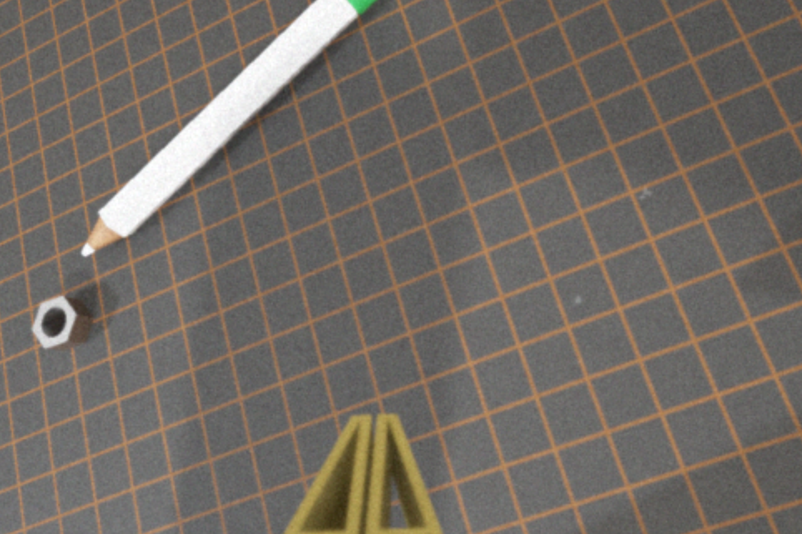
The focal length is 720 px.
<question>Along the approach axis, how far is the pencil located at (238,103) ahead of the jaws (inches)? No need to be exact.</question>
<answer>4 inches</answer>
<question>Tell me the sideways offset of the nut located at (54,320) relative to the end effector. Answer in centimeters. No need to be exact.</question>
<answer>10 centimeters to the left</answer>
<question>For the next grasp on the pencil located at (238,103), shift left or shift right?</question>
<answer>left</answer>
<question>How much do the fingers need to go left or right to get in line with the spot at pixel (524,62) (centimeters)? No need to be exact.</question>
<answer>3 centimeters to the right</answer>
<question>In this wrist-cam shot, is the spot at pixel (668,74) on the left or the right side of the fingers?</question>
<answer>right</answer>
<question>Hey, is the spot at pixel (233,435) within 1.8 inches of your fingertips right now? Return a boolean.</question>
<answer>false</answer>
